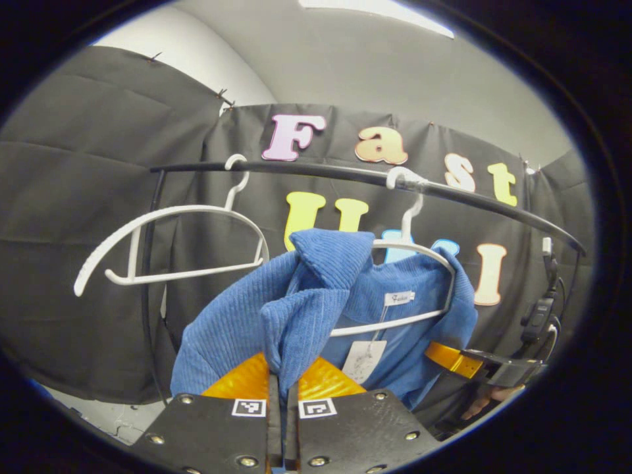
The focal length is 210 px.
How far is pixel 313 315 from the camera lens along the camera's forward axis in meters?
0.12

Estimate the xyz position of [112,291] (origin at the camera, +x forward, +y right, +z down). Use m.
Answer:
(0.535, -0.829, 0.264)

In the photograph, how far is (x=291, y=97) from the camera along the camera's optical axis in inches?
87.58

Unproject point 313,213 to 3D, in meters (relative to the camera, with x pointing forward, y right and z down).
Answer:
(0.862, -0.011, -0.109)

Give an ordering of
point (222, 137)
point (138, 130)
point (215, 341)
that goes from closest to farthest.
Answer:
point (215, 341) < point (138, 130) < point (222, 137)

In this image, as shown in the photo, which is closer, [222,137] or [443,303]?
[443,303]

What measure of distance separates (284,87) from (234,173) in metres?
2.14

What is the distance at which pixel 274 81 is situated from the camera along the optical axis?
193.3cm

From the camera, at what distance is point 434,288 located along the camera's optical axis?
0.25 m

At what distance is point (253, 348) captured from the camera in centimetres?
13.8

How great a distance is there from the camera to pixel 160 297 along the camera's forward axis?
0.78 m

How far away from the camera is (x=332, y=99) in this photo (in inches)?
86.07

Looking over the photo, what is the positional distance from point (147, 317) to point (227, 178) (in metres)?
0.79

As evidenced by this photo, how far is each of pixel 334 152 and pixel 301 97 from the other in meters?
2.11

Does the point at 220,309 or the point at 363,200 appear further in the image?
the point at 363,200

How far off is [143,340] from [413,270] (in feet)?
3.72

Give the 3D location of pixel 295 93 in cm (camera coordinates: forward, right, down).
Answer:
(214.5, -16.7, -212.8)

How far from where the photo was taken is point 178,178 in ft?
2.74

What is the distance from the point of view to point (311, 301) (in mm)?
122

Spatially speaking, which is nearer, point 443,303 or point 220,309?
point 220,309

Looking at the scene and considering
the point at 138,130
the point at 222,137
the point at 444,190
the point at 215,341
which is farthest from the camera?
the point at 222,137

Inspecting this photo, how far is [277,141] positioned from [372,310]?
3.311 ft

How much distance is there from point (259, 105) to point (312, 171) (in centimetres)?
117.5
